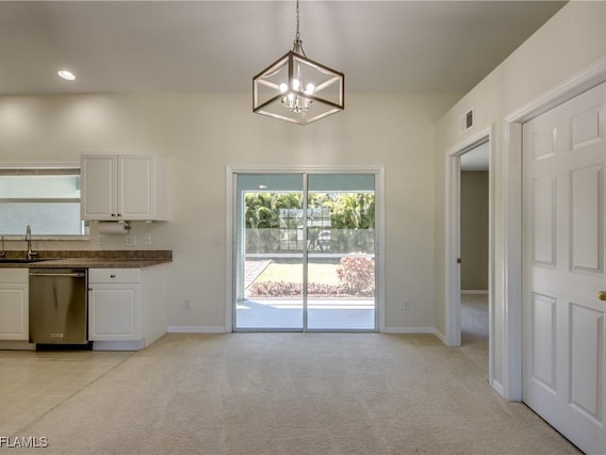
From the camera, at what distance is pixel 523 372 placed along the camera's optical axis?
2.42m

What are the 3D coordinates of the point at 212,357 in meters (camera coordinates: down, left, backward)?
(1.29, 0.89, -3.37)

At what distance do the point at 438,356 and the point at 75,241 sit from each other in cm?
446

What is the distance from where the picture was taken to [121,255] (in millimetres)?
4247

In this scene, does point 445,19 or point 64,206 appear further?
point 64,206

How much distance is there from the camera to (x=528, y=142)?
2.37 metres

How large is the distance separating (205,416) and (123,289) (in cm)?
187

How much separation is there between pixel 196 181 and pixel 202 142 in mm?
495

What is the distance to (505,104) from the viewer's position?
98.8 inches

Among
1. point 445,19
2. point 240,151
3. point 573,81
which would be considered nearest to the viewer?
point 573,81

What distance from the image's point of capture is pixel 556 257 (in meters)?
2.09

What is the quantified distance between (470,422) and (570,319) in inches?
36.1

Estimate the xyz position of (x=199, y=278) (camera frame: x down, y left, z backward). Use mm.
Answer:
(635, 1274, -4226)

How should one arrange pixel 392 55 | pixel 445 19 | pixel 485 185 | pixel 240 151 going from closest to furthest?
pixel 445 19 → pixel 392 55 → pixel 240 151 → pixel 485 185

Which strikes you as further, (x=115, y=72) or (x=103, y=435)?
(x=115, y=72)

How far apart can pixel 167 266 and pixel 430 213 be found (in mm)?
3324

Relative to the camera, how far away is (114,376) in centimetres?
296

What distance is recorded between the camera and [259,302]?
4.33 meters

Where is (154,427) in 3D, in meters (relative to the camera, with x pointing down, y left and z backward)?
(1.28, 0.94, -2.19)

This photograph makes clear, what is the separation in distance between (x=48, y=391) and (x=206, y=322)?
1703 mm

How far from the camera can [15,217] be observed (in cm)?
438

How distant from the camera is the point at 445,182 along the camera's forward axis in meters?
3.71

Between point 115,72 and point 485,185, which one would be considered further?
point 485,185
